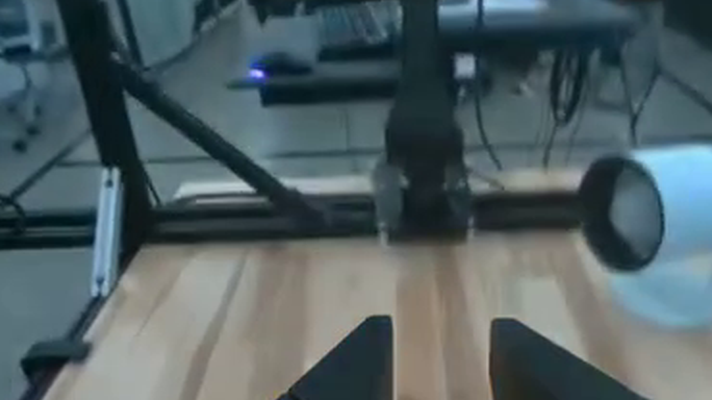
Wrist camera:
Question: Range to point (270, 389), in cm? No need to be exact. Number only.
Answer: 55

Question: What's the camera depth reading for point (4, 66), in cm? No need to be exact. Number only.
Answer: 367

Question: Is point (187, 206) or is point (505, 135) the farther one from the camera?
Answer: point (505, 135)

Question: how far between point (270, 389) and point (687, 274)
(in cm) No need to be exact. Number only.
Answer: 44

Question: Depth of point (97, 16) from the viewer, in cm? No need to be exact. Number only.
Answer: 67

